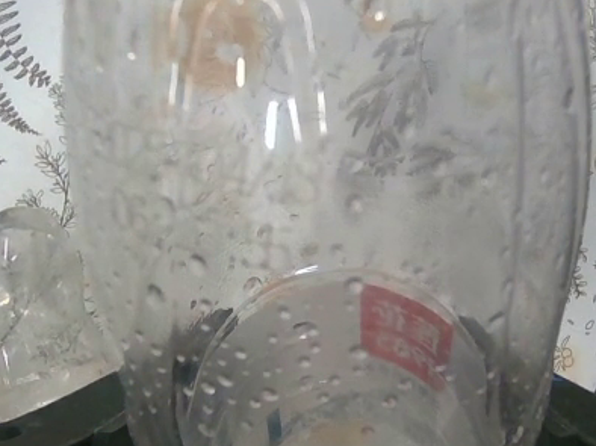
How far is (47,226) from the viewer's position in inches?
8.88

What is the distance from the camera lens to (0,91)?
264 mm

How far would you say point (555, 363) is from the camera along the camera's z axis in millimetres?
263

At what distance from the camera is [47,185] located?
0.856 feet

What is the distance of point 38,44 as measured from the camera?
267 mm

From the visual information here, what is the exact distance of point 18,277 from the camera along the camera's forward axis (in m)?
0.207

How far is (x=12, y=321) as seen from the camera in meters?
0.206

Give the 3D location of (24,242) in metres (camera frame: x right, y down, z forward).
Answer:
(-0.093, 0.007, 0.210)

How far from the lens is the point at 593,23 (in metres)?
0.283

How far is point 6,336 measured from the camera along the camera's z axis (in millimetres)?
204

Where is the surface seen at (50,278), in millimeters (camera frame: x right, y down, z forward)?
(-90, 21, 224)
